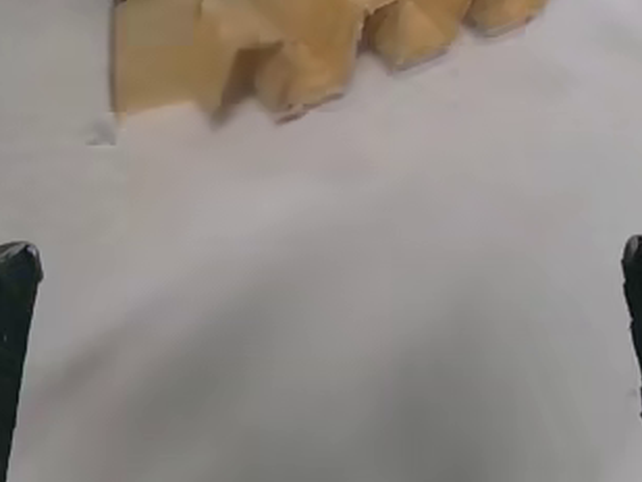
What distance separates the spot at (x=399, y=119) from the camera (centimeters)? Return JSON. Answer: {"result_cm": 27.1}
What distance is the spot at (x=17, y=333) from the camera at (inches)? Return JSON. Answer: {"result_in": 3.7}
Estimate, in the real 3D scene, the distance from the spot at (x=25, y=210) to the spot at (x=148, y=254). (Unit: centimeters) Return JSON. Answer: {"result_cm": 3.7}
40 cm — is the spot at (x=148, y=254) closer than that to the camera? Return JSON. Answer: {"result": true}
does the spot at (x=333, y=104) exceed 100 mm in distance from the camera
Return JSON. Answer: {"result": true}
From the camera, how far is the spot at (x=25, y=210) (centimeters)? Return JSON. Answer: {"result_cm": 22.1}
